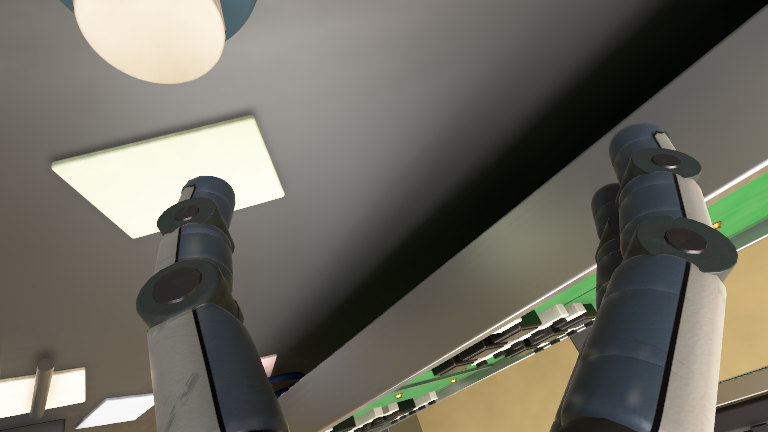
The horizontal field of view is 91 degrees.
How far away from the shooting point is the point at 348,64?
0.917 ft

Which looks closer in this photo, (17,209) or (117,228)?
(17,209)

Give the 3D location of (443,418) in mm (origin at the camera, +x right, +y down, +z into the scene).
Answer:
(338, 1151, 2154)

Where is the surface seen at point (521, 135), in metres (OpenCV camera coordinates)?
(0.155, -0.091, 0.428)

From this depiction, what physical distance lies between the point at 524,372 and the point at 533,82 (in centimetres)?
179.1

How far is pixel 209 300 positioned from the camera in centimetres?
7.8

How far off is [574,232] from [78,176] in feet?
1.290

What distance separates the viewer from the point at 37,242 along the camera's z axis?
31.6 centimetres

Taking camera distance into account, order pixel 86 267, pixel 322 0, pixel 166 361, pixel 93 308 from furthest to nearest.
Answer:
pixel 93 308 → pixel 86 267 → pixel 322 0 → pixel 166 361

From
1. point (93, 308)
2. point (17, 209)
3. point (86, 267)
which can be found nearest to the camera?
point (17, 209)

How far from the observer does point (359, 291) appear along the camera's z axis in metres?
0.638

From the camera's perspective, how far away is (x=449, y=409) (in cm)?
213.0

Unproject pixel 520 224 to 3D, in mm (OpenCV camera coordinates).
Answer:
(135, 8, 374)

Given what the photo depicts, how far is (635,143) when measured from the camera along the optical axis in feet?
0.313

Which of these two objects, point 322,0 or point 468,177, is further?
point 468,177

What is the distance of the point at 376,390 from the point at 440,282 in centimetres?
18.3

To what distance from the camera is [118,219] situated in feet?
1.034

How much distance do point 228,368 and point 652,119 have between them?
0.350 metres

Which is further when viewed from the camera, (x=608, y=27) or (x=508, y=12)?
(x=608, y=27)

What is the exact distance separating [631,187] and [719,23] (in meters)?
0.458

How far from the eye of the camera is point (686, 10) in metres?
0.354

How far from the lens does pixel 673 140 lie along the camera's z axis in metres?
0.287

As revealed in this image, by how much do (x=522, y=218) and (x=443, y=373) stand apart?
25.7 centimetres
